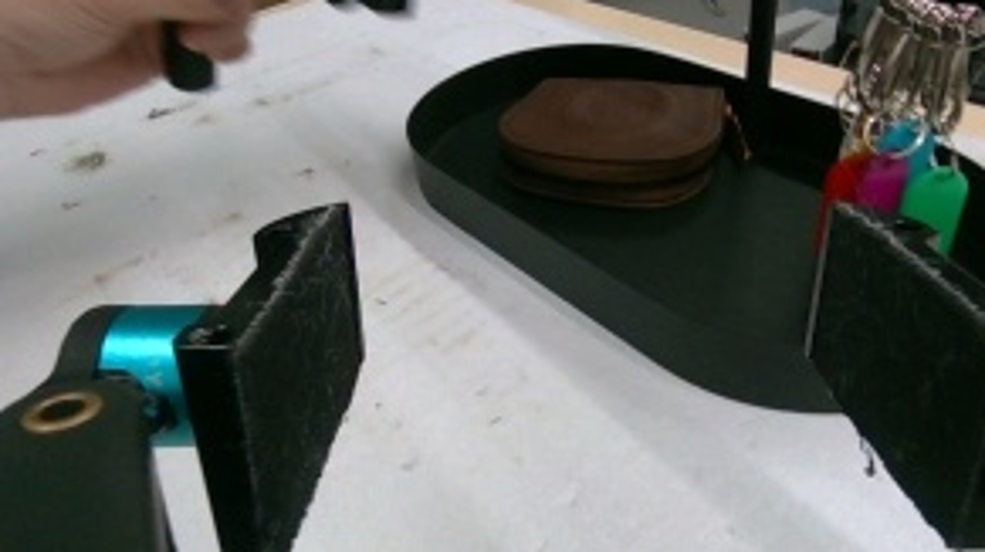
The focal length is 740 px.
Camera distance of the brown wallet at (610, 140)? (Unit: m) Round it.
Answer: Approximately 0.34 m
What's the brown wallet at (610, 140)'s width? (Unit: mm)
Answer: Approximately 100 mm
